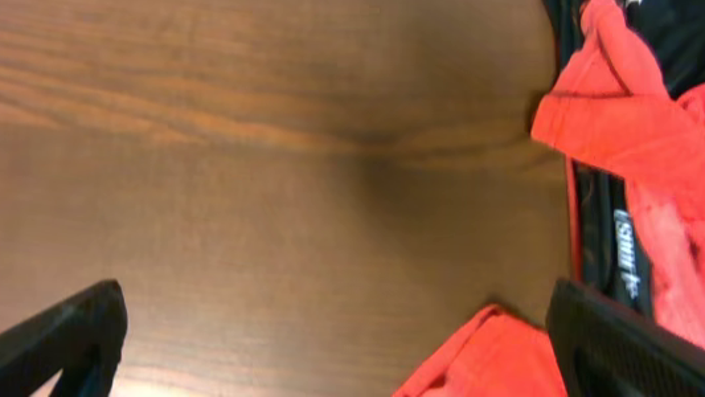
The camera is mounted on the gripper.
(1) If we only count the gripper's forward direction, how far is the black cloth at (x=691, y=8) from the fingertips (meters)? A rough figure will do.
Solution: Approximately 0.29 m.
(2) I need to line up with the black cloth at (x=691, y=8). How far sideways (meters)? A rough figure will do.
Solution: Right by 0.29 m.
